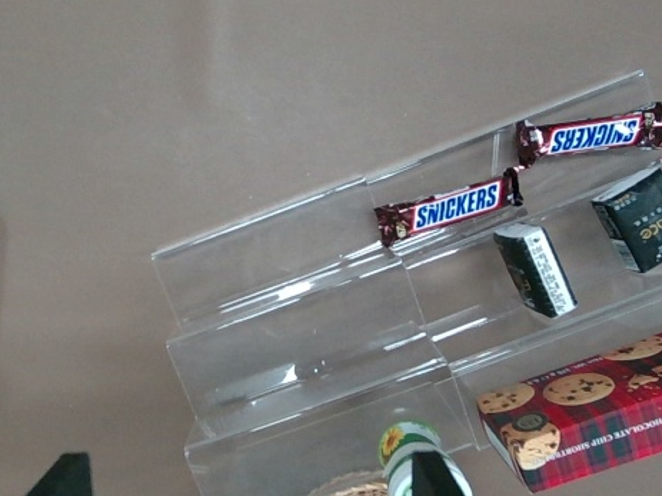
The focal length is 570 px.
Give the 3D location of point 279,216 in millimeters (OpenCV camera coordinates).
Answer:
(-52, -32, 574)

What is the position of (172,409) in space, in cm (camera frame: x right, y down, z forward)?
(-17.0, 17.4, 59.6)

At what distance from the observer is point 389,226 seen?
534 millimetres

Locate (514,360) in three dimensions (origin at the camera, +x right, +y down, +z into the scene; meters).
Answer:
(0.176, 0.110, 0.560)

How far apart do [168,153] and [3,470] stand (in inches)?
15.17

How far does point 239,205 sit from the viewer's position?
1.883ft

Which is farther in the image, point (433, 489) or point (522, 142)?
point (522, 142)

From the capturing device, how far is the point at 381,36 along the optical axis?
0.568 meters

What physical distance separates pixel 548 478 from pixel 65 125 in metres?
0.524

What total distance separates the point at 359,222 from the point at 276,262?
0.094 meters

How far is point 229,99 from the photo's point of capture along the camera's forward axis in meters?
0.565

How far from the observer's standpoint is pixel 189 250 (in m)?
0.573

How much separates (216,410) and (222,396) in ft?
0.050

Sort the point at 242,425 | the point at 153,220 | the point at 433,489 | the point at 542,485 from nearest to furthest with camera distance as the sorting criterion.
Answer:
the point at 433,489, the point at 542,485, the point at 242,425, the point at 153,220

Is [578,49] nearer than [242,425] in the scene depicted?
No

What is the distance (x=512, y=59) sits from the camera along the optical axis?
0.580 metres

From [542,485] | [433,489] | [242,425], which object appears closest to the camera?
[433,489]

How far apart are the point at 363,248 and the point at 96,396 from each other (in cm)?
32.4

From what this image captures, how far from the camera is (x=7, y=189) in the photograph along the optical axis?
0.559m

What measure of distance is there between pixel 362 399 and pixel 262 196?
222 mm

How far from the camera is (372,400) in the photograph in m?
0.506

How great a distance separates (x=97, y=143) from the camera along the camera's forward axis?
56.0 cm
